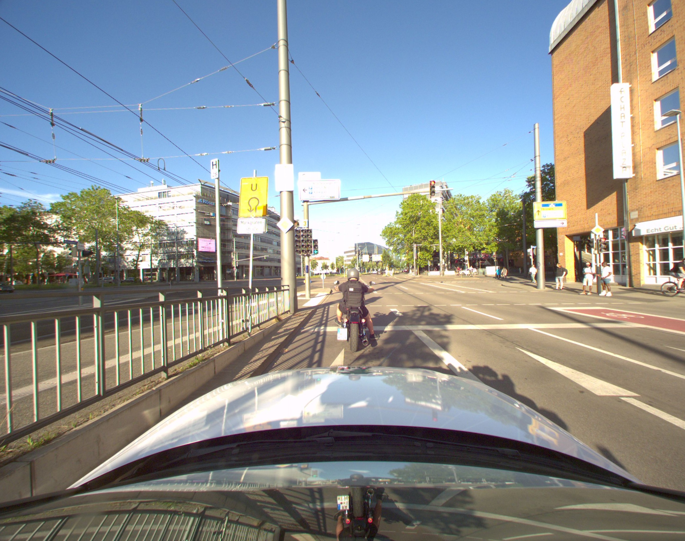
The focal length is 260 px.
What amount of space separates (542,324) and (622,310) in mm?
4794

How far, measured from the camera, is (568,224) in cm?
2054

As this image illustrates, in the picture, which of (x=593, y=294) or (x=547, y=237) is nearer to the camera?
(x=593, y=294)

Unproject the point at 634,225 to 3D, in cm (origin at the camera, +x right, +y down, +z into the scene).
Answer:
(1756, -264, 1569)

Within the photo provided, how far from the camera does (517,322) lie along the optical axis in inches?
285

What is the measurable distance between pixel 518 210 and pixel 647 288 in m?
54.5

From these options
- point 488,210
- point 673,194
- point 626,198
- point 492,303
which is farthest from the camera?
point 488,210

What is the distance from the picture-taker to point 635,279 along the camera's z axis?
15695mm

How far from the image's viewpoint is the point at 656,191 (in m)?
14.5

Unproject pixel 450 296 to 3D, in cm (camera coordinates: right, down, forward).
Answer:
(590, 154, 1468)

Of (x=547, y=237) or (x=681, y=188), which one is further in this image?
(x=547, y=237)

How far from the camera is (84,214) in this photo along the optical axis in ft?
159

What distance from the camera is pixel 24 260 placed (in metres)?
65.3

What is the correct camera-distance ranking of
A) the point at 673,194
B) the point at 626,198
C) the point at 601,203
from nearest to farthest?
the point at 673,194 → the point at 626,198 → the point at 601,203

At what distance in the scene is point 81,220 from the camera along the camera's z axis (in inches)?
1907

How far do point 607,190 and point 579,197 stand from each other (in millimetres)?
2124

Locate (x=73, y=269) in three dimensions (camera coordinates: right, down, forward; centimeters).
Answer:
(-8086, 21, 7562)

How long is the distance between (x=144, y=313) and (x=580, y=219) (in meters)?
26.3

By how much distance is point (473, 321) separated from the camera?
24.3 feet

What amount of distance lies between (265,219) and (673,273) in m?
17.6

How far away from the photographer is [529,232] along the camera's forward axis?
3568 cm

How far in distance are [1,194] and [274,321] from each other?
26.5 m
